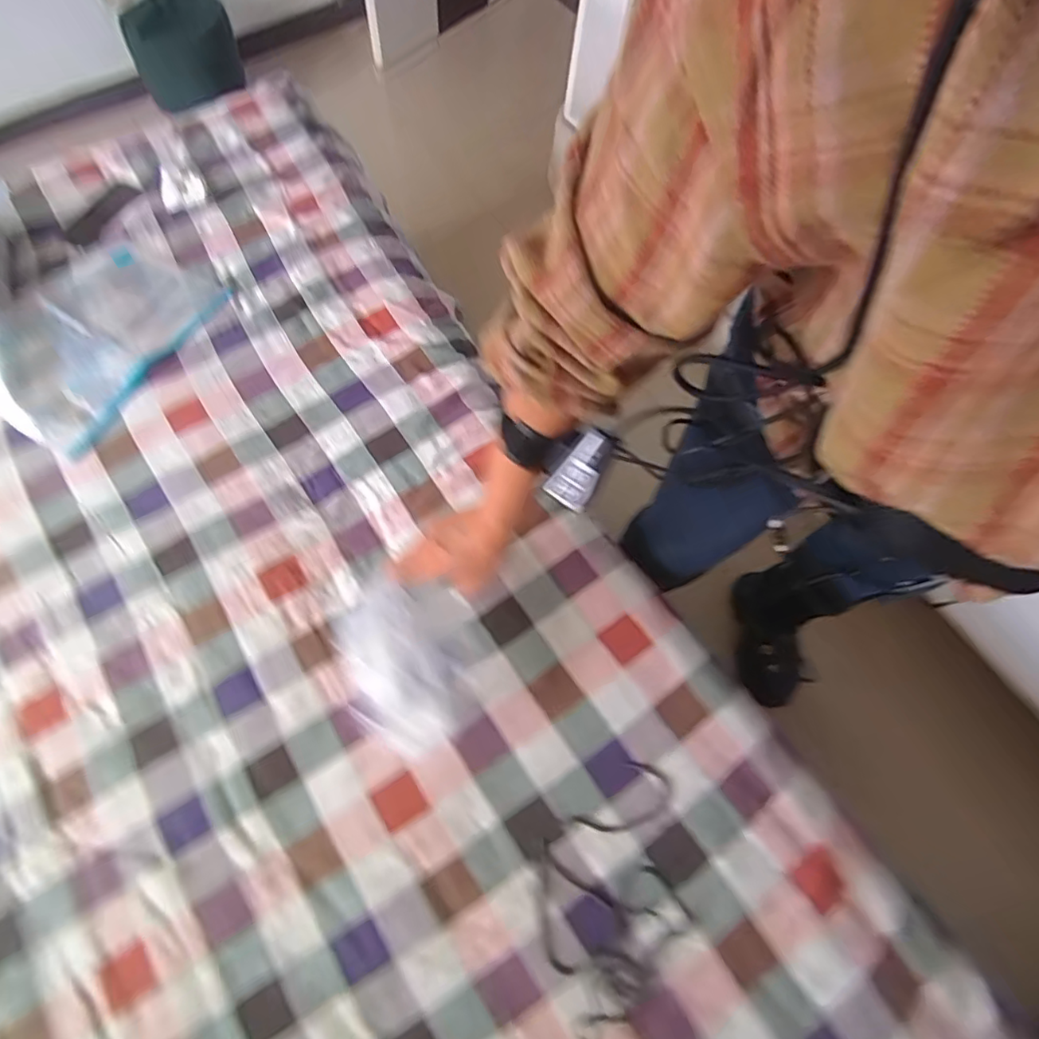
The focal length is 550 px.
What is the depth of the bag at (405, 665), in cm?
59.3
